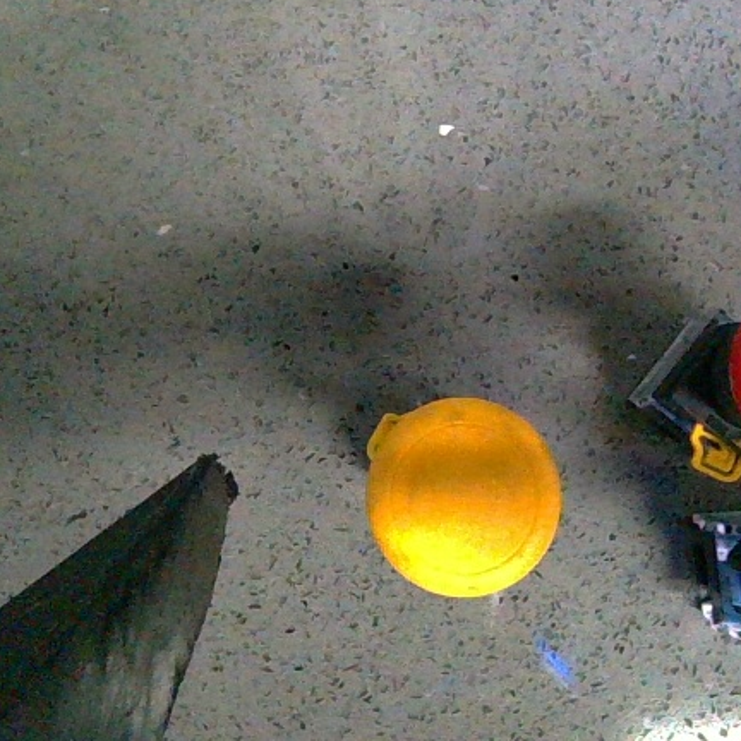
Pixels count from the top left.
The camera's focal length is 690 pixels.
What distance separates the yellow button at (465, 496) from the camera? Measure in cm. 13.2 centimeters.
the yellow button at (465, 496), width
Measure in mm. 38 millimeters.
